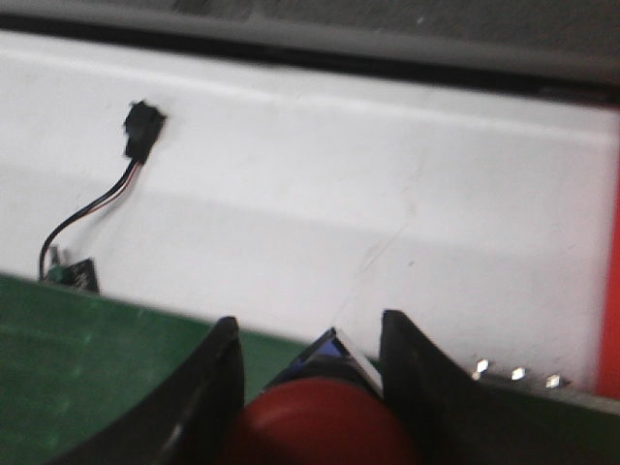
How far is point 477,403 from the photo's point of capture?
0.075 meters

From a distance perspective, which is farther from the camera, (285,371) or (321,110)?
(321,110)

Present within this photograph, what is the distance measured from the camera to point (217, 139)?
0.325 meters

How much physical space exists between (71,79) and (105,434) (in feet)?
1.154

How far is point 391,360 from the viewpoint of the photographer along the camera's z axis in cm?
10.4

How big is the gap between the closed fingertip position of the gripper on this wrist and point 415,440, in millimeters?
33

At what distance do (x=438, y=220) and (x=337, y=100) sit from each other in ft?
0.344

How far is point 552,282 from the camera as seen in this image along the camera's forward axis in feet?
0.870

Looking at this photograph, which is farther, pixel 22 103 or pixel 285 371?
pixel 22 103

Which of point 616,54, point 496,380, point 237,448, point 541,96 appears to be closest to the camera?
point 237,448

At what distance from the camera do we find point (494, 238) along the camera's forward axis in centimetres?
27.7

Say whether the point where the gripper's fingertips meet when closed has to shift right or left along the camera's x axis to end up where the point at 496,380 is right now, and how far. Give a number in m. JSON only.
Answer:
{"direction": "right", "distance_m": 0.074}

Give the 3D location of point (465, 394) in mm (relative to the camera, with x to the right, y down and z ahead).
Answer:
(26, 28, 78)

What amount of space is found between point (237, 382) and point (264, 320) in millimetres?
180

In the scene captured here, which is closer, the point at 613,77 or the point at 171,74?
the point at 613,77

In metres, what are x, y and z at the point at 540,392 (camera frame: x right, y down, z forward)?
(0.092, 0.067, 0.190)

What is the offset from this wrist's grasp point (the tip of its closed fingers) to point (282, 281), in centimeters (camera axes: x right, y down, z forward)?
(-1.8, 0.4, 17.3)

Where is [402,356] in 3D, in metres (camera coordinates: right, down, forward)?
(0.019, 0.027, 0.095)

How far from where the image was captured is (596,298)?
0.258 m

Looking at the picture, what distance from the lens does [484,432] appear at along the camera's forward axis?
0.067 metres

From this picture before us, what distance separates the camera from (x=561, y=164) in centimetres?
28.4

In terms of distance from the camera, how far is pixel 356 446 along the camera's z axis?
79 millimetres

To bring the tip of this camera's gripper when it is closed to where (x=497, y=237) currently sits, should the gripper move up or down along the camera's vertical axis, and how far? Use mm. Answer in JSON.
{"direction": "up", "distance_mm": 23}

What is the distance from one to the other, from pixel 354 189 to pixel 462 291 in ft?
0.290

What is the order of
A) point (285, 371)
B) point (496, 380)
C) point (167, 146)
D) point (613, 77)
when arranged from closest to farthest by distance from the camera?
1. point (285, 371)
2. point (496, 380)
3. point (613, 77)
4. point (167, 146)

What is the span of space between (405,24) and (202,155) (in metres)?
0.153

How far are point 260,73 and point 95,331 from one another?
201 mm
